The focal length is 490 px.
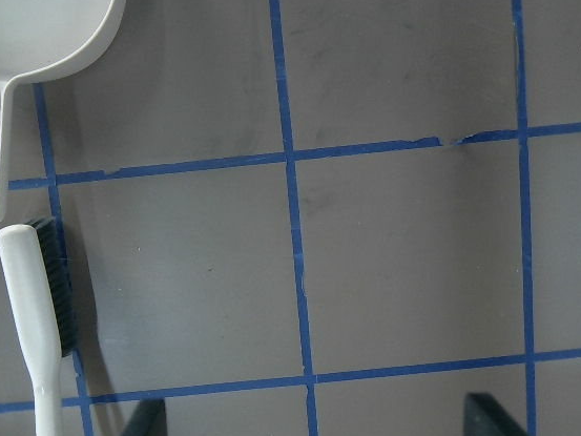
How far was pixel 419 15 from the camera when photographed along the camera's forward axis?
48.2 centimetres

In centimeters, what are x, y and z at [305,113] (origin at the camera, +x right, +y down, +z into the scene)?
(1.5, -10.4, 49.0)

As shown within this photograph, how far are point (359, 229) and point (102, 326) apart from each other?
0.29 metres

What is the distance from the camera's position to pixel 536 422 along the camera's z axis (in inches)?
20.88

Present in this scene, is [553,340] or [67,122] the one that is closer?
[67,122]

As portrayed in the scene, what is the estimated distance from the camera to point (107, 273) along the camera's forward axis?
502 mm

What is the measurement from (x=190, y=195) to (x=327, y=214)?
0.464ft

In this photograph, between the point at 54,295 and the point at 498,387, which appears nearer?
the point at 54,295

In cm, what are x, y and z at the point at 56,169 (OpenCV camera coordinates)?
(-23.8, -4.9, 48.9)

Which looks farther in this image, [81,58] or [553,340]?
[553,340]

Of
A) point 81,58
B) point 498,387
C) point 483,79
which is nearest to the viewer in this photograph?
point 81,58

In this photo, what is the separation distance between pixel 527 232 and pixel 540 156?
79mm

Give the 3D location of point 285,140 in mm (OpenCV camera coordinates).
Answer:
(-5, -79, 492)

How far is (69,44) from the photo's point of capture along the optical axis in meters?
0.48

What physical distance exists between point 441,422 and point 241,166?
351 mm

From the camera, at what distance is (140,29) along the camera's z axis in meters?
0.48

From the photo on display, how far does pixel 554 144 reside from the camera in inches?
19.62

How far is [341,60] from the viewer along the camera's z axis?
48.5cm

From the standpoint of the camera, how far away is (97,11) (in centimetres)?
47.4

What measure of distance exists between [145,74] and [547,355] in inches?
20.17

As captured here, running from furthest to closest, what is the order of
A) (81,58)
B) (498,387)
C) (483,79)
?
(498,387) > (483,79) > (81,58)

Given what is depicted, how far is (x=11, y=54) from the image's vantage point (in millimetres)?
476

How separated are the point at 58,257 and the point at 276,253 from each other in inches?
8.80
